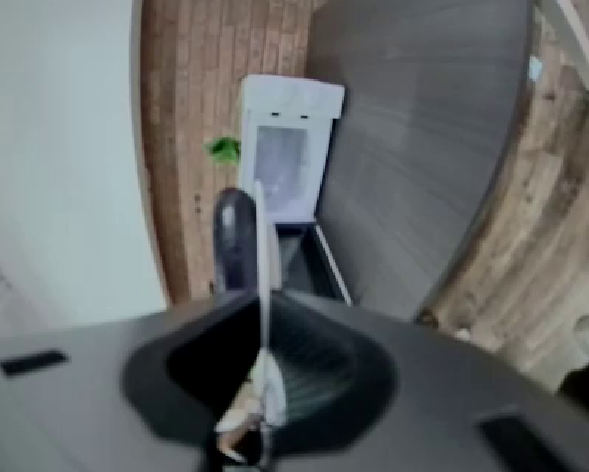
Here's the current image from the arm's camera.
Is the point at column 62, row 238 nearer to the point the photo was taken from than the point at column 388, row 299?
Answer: nope
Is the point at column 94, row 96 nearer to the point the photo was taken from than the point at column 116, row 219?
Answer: yep
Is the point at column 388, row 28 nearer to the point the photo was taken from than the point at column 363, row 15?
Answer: yep
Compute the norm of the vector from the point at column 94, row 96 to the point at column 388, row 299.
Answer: 41.3 inches
